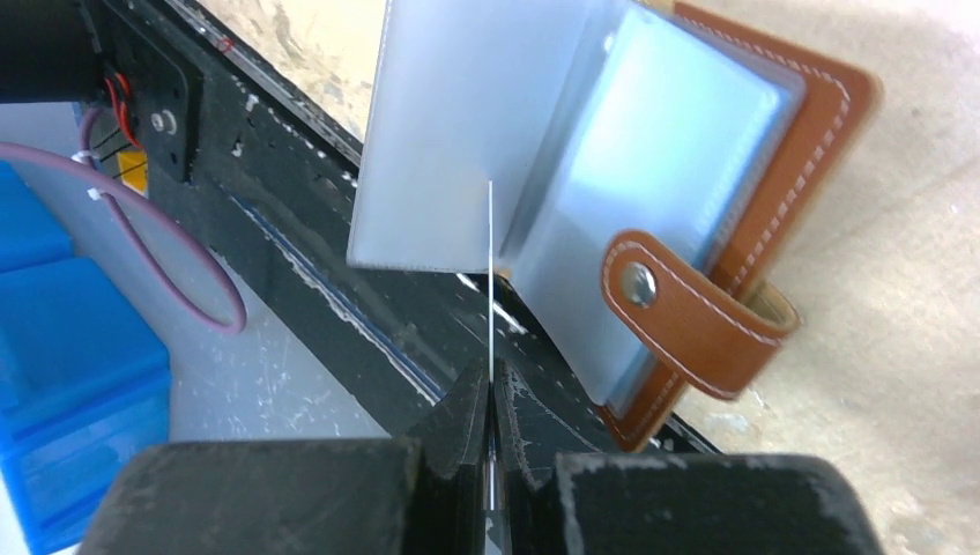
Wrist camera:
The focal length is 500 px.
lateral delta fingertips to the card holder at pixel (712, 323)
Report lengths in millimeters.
44 mm to the right, approximately.

